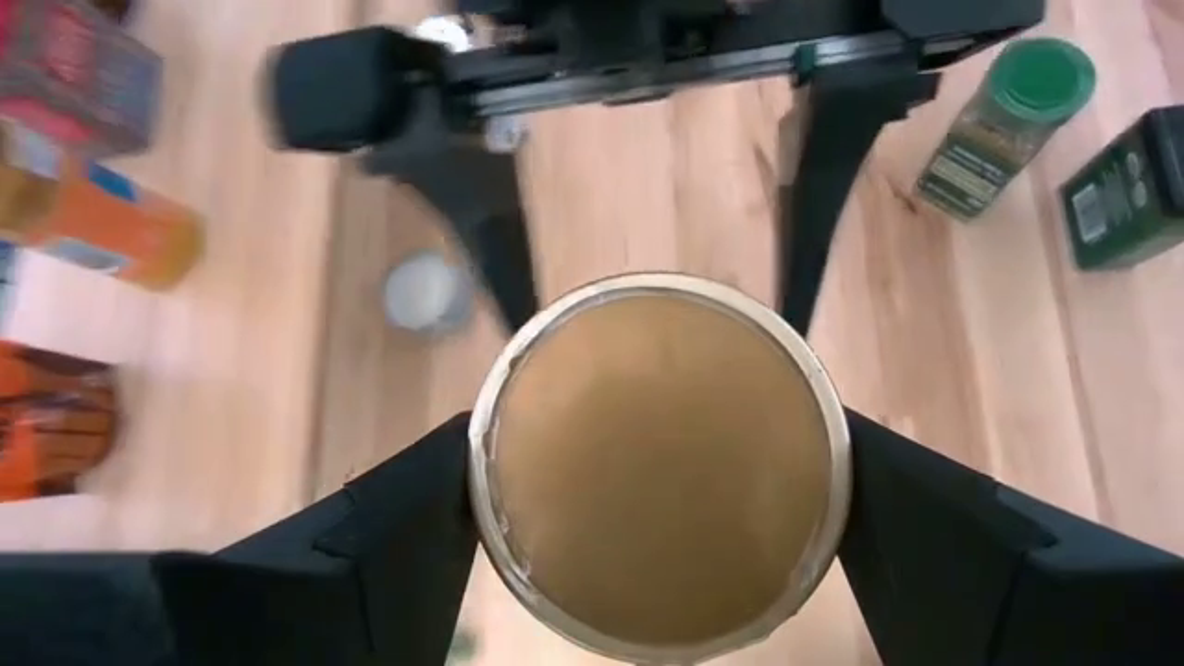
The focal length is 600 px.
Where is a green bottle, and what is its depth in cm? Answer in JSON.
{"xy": [1033, 93], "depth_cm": 27.8}
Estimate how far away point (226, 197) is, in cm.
30.7
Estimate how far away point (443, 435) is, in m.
0.09
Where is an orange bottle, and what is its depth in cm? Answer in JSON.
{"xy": [80, 213], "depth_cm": 25.0}
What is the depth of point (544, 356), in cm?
9.9
